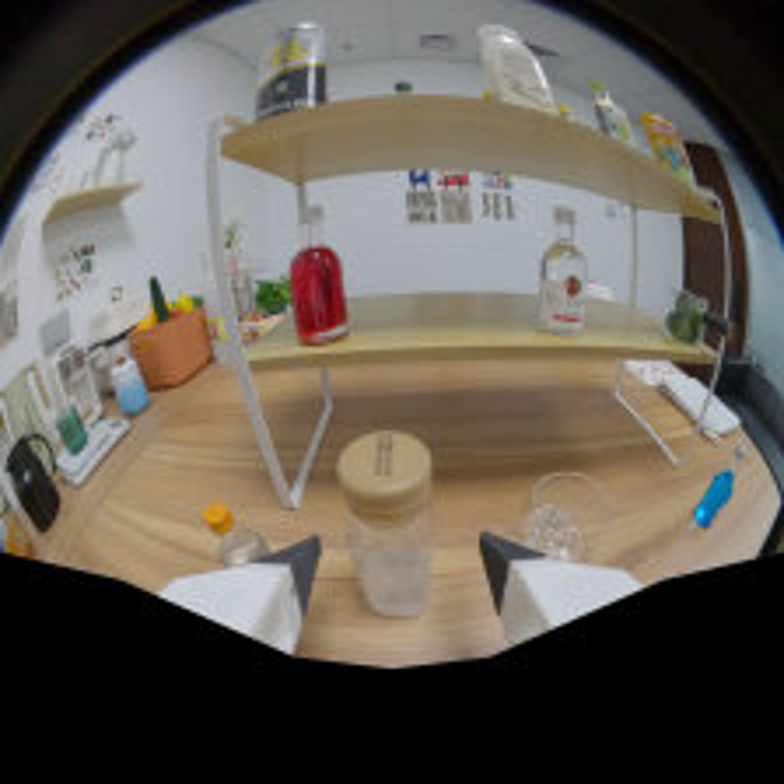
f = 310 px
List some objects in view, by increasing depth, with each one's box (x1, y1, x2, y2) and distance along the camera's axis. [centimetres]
- clear jar with tan lid: [336, 430, 434, 616], 11.2 cm
- small bottle with orange cap: [203, 504, 270, 567], 15.9 cm
- clear glass liquor bottle: [539, 206, 588, 336], 17.9 cm
- red liquid bottle: [290, 206, 350, 346], 18.8 cm
- clear glass cup: [514, 472, 612, 564], 20.2 cm
- orange basket: [126, 308, 214, 388], 53.4 cm

